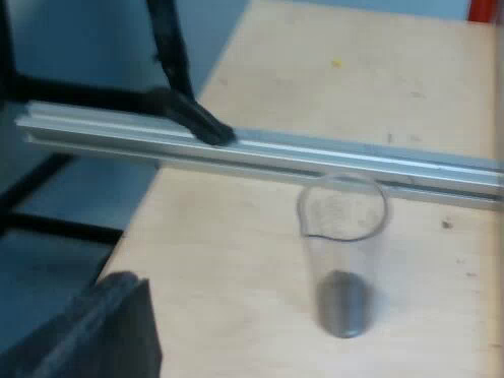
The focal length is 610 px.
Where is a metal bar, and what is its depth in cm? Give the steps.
Pixel: (412, 174)
Opposite edges: (257, 175), (263, 131)
Size in pixels = √((263 - 257)² + (175 - 131)²) = 44 px
Actual size ≈ 3.7 cm
Distance = focal length × actual size / size in pixels = 610 × 3.7 / 44 = 51.3 cm
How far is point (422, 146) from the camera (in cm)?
54.4
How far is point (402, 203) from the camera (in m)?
0.497
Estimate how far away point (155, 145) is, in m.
0.507
